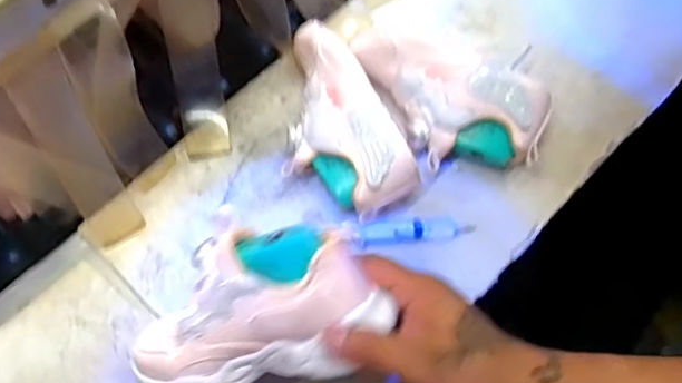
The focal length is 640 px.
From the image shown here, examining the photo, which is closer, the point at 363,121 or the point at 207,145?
the point at 363,121

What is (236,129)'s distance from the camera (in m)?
0.609

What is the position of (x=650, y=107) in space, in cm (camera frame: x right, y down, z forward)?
(28.4, -7.6, 63.5)

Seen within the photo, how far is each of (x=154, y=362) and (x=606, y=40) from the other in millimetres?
522

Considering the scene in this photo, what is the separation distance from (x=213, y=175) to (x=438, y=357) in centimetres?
29.5

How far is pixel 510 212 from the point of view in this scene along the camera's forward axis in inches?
23.05

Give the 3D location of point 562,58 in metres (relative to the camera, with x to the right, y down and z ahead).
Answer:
(0.206, -0.124, 0.640)

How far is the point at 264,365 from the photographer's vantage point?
426mm

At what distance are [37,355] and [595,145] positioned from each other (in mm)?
529

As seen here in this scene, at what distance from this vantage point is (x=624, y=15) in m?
0.665

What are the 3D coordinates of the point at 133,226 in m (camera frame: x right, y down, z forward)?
(-0.188, 0.031, 0.556)

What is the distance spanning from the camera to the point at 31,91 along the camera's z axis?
1.381ft

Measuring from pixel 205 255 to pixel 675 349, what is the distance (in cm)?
87.7

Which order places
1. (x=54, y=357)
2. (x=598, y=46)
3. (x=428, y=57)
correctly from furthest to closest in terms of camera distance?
1. (x=598, y=46)
2. (x=428, y=57)
3. (x=54, y=357)

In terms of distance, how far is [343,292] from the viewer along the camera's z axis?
0.407 m

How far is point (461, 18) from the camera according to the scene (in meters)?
0.680

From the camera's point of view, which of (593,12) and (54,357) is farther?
(593,12)

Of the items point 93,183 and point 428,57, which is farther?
point 428,57

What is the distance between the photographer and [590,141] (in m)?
0.619

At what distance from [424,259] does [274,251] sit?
18.6 cm

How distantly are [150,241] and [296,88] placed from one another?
205mm

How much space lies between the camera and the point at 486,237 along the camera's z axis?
570 mm

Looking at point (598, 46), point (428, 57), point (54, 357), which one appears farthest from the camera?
point (598, 46)
